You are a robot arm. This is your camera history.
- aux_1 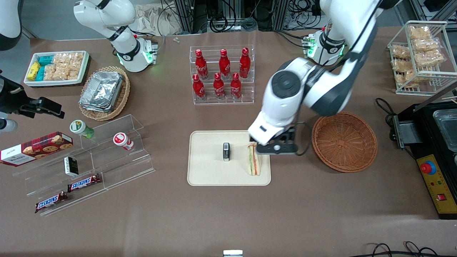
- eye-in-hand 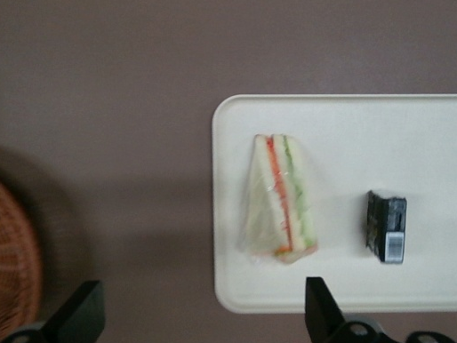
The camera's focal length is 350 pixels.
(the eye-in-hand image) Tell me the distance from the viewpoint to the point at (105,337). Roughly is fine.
45 centimeters

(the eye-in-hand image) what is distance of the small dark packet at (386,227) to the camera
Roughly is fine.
36 centimeters

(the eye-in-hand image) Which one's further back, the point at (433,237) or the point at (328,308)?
The point at (433,237)

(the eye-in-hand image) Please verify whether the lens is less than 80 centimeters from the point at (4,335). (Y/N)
Y

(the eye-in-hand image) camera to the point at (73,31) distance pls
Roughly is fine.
41 centimeters

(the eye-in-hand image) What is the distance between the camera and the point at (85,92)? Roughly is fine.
42 centimeters

